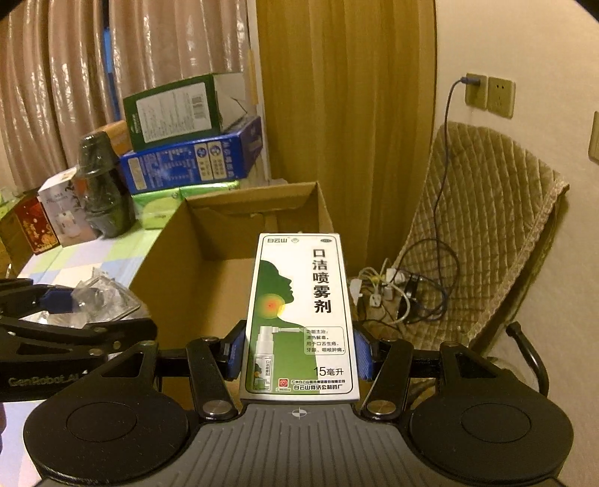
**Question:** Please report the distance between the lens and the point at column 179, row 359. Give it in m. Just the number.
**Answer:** 0.082

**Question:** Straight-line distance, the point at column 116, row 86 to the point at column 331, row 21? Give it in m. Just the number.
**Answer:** 1.241

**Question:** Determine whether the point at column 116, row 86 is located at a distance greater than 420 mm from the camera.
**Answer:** Yes

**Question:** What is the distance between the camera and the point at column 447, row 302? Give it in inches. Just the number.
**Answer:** 25.2

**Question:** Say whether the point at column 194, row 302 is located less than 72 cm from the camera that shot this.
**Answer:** Yes

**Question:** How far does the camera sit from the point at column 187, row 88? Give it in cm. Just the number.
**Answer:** 40.1

